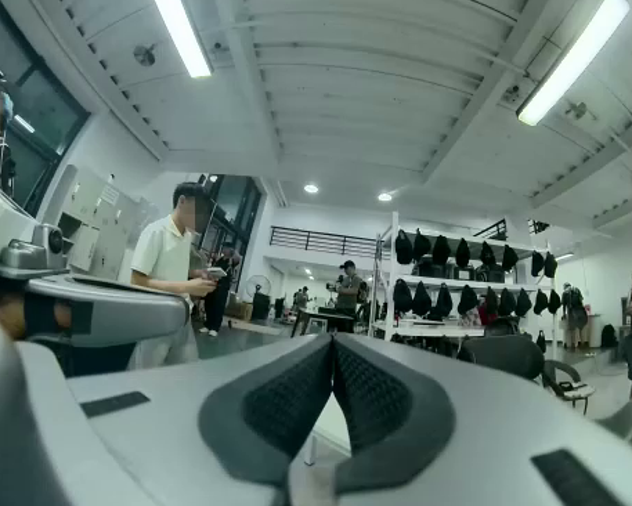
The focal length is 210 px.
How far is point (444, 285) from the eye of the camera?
1.539m

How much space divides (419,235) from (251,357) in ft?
5.903

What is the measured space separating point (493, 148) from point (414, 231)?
148.3cm

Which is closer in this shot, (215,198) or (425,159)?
(425,159)

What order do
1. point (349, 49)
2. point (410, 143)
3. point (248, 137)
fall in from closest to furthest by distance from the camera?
point (349, 49)
point (410, 143)
point (248, 137)

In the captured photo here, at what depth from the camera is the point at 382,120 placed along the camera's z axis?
1780 millimetres

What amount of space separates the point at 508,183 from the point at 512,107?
55.45 inches

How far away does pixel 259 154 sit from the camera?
8.458 ft

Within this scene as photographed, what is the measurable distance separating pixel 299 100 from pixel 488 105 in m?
1.714

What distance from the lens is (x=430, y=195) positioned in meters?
2.596

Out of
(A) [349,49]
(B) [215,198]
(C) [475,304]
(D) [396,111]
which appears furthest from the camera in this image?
(B) [215,198]

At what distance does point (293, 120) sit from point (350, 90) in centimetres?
72.6

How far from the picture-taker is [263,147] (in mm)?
2367

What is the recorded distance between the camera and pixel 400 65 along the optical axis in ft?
3.854

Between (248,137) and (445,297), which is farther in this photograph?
(248,137)

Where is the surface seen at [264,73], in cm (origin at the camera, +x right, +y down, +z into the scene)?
(-49.2, -157.7, 145.5)

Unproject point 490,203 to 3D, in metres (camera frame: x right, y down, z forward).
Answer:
(2.562, -0.667, 2.428)

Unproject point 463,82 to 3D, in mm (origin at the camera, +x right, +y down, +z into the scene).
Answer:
(1208, -1383, 1130)

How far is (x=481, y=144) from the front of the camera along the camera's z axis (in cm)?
169.7

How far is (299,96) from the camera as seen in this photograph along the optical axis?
165.6 cm

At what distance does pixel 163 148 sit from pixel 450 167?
13.568 ft

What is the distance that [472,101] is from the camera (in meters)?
1.235

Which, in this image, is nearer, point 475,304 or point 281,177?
point 475,304
